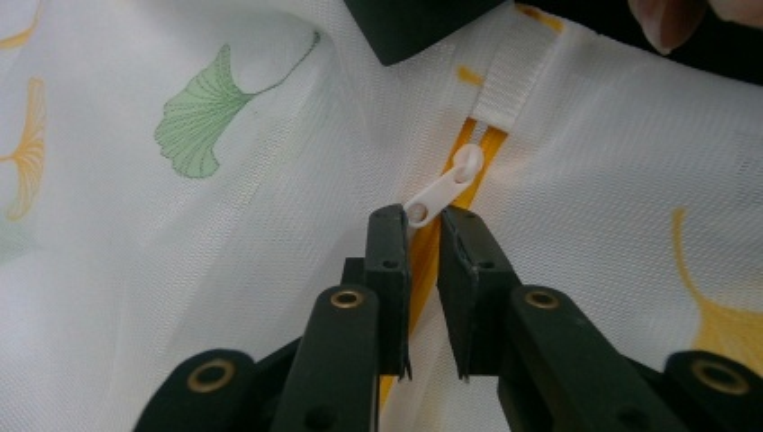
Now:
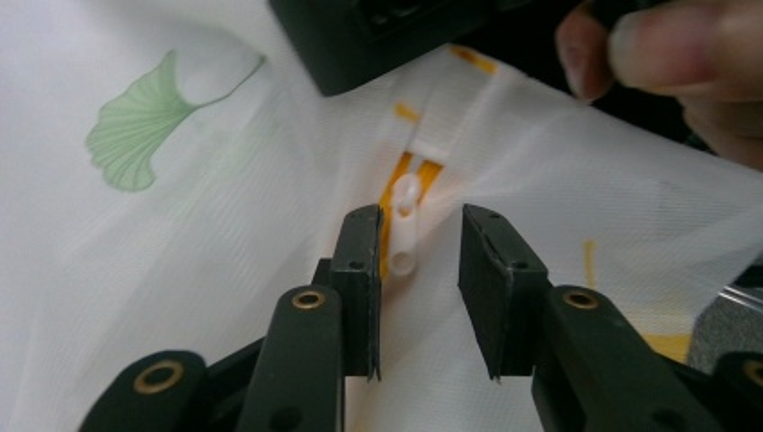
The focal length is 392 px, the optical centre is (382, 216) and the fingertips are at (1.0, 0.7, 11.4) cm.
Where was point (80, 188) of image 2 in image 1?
[151, 180]
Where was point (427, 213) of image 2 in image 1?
[490, 185]
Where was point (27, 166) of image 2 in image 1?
[105, 162]
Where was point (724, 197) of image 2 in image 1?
out of view
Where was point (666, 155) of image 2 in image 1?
[758, 107]
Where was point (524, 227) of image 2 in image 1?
[601, 197]
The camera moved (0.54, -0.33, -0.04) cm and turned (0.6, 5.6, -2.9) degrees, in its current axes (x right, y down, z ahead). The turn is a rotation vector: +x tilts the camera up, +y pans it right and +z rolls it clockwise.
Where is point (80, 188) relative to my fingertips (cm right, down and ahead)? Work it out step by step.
Same point in image 1: (151, 180)
Lens distortion: small, but the parallax is too slight for a reliable depth
Estimated depth: about 14.4 cm
Right of the camera = (x - centre x) * depth / focal length = (80 - 382) * 14.4 / 392 = -11.1 cm
Down from the camera = (y - centre y) * depth / focal length = (188 - 216) * 14.4 / 392 = -1.0 cm
Offset = (right, down, depth) - fingertips = (-11.1, -1.0, 14.4) - (1.0, 0.7, 11.4) = (-12.1, -1.7, 3.0) cm
Between the fingers? no
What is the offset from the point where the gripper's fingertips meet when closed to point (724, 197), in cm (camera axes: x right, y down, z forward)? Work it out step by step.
Same point in image 1: out of view, so can't triangulate
Estimated depth: about 10.7 cm
Right of the camera = (x - centre x) * depth / focal length = (724 - 382) * 10.7 / 392 = 9.3 cm
Down from the camera = (y - centre y) * depth / focal length = (197 - 216) * 10.7 / 392 = -0.5 cm
Offset = (right, down, depth) - fingertips = (9.3, -0.5, 10.7) - (1.0, 0.7, 11.4) = (8.3, -1.2, -0.7) cm
Between the fingers? no
